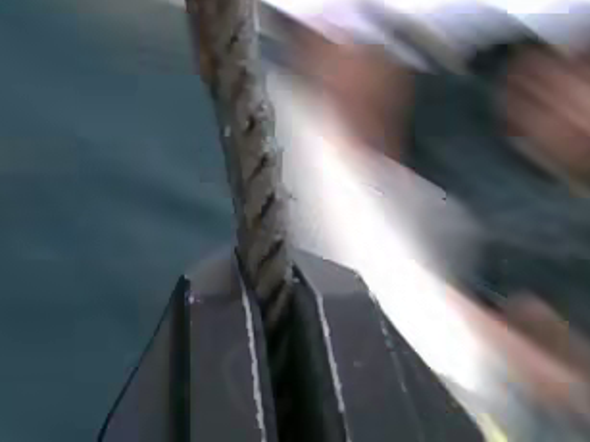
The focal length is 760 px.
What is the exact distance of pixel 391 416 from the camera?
0.217 ft

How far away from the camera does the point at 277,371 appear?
7.9cm

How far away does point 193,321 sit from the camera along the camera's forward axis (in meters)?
0.07

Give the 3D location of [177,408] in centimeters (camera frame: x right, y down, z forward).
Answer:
(-1.0, 1.6, 6.5)

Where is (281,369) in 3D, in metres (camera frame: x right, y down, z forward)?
(-0.002, 0.015, 0.079)

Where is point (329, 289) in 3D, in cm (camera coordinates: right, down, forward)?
(0.3, 0.7, 7.9)

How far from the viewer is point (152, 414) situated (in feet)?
0.22

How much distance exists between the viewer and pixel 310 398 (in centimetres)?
7.0

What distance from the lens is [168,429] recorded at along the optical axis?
6.4cm

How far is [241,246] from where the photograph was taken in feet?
0.27

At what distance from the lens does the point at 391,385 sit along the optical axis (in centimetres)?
6.9

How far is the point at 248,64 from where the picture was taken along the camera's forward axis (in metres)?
0.08
